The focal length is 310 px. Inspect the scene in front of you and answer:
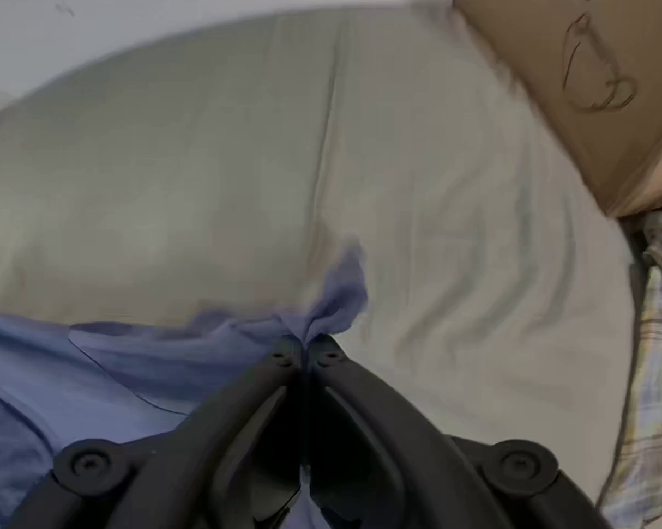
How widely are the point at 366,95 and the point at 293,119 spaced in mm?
108

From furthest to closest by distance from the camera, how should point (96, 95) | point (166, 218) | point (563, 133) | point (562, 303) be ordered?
point (96, 95)
point (563, 133)
point (166, 218)
point (562, 303)

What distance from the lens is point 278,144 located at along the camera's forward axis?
1.116 feet

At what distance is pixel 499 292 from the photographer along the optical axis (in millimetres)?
266

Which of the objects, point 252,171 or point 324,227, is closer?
point 324,227

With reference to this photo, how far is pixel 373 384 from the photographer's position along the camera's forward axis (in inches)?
3.30

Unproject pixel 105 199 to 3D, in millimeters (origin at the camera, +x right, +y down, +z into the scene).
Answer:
(-289, -74, 320)

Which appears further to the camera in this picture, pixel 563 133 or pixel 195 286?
pixel 563 133

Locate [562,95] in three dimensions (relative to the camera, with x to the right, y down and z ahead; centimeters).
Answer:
(34.4, -22.3, 32.1)

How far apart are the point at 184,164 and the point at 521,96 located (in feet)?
1.653

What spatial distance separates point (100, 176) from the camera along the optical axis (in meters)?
0.336

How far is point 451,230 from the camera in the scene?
0.292m

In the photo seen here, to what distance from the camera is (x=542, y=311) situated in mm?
257

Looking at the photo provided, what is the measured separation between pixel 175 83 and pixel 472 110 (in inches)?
18.54

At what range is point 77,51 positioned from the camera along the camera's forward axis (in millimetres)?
459

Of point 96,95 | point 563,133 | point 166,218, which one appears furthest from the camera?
point 96,95

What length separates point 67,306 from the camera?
0.266m

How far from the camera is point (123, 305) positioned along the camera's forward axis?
26.8 cm

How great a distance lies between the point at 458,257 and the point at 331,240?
123 millimetres

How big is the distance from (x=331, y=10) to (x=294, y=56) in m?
0.222

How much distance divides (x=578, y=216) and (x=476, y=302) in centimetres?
18.7

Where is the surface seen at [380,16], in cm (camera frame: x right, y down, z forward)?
(11.3, -49.3, 48.1)

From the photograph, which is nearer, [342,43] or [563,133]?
[563,133]
